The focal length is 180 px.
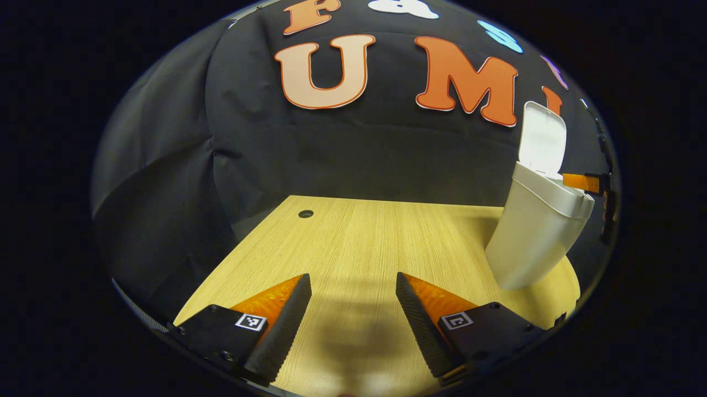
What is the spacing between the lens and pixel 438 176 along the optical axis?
1.630ft

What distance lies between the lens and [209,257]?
473 mm

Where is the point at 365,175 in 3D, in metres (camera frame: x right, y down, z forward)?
(0.039, -0.097, 0.530)

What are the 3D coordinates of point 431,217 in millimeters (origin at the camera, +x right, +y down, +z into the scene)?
(239, 50, 504)

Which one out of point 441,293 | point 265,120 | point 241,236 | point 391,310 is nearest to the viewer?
point 441,293

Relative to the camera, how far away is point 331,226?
0.47m

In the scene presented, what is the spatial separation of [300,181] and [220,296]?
464 mm

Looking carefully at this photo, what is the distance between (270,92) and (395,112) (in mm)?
372

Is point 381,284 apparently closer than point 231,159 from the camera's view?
Yes

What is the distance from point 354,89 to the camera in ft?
1.23

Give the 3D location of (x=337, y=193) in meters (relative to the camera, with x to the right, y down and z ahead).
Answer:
(-0.051, -0.035, 0.587)

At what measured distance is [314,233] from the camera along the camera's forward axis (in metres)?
0.45

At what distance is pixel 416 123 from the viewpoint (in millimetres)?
410

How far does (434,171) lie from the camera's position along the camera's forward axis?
487 mm

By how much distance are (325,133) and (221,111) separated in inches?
15.56

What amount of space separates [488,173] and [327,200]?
56.3 centimetres

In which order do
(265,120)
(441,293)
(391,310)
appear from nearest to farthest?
(441,293) < (391,310) < (265,120)

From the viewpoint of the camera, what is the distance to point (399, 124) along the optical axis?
0.42 metres

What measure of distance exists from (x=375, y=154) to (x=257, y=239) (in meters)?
0.42

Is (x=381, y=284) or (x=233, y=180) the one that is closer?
(x=381, y=284)

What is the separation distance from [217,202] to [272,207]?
0.22m

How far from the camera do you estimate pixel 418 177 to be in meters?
0.51

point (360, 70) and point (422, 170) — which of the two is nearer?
point (360, 70)
